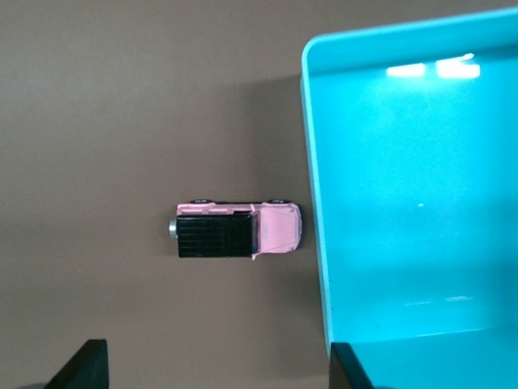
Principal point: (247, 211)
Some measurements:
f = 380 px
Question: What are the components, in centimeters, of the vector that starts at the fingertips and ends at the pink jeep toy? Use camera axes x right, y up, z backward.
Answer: [-2.5, 4.3, -19.3]

